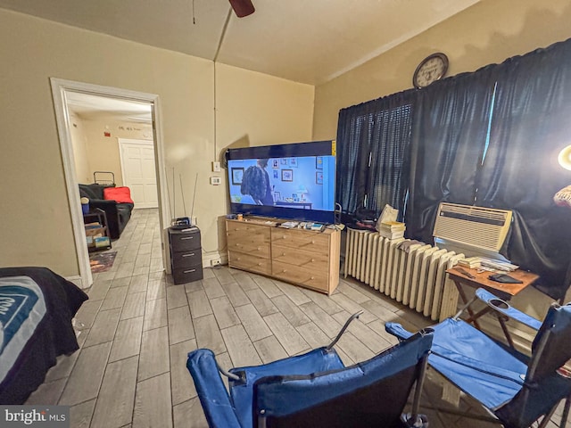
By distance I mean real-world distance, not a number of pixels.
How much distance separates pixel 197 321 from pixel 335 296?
1.39m

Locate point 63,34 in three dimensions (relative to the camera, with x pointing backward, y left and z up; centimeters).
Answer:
(-219, 208, 168)

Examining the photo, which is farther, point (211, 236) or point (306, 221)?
point (211, 236)

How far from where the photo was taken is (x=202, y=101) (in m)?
2.90

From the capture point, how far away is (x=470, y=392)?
1035 mm

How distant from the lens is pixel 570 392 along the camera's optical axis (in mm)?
946

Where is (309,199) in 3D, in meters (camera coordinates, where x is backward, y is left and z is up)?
(-2.66, -0.27, 0.17)

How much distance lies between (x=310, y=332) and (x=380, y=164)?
72.3 inches

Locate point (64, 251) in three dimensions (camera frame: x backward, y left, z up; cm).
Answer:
(-251, 237, -40)

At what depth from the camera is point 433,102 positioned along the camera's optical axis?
81.2 inches

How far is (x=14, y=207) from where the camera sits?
2258 mm

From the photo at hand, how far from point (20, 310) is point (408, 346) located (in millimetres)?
1888

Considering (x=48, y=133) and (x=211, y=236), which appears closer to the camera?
(x=48, y=133)

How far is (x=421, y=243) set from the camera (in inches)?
85.7

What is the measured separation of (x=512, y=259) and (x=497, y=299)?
0.63 metres

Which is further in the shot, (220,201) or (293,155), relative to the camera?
(220,201)

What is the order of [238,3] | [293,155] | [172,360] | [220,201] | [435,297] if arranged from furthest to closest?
[220,201]
[293,155]
[435,297]
[172,360]
[238,3]

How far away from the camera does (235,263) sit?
10.3 ft

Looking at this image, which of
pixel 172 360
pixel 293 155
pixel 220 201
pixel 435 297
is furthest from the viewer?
pixel 220 201

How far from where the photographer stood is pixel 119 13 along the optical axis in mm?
1994

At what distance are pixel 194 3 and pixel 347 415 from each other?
267cm

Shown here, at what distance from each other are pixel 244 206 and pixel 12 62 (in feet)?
8.14

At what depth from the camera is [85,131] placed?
627 cm
